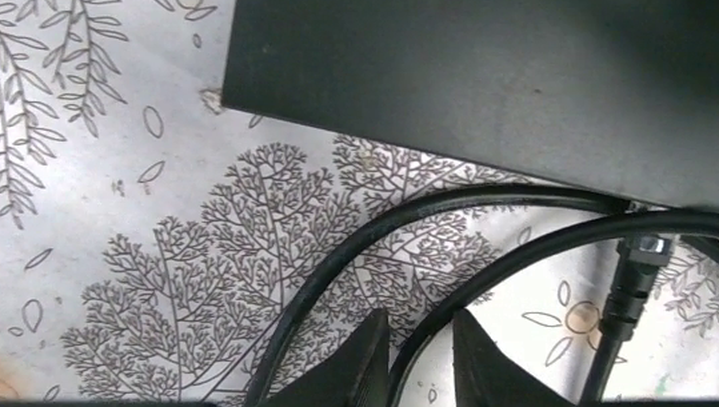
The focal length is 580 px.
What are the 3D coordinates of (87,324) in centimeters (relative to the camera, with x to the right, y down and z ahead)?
(-7.0, 3.2, 15.5)

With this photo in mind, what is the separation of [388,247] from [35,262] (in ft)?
0.291

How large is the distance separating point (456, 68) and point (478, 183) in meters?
0.038

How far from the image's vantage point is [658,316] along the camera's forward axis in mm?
147

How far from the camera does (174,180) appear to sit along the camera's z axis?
0.148 metres

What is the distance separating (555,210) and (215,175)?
0.086 m

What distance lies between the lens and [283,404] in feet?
0.275

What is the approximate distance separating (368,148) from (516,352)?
0.068 metres

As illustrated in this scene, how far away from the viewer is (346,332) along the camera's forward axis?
0.500 feet

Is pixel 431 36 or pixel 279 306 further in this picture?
pixel 279 306

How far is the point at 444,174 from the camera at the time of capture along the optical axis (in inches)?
5.67

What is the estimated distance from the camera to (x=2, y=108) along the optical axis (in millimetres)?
147

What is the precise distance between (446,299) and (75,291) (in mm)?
95

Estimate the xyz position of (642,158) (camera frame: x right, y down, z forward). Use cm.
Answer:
(6.0, -1.0, 11.6)

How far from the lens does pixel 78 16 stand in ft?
0.468

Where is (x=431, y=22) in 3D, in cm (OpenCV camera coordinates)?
(1.4, -3.6, 11.4)

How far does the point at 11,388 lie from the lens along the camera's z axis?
0.524ft

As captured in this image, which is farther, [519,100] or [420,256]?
[420,256]

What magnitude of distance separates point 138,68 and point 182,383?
81 millimetres

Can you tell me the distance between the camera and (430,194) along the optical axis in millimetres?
145

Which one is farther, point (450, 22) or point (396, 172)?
point (396, 172)
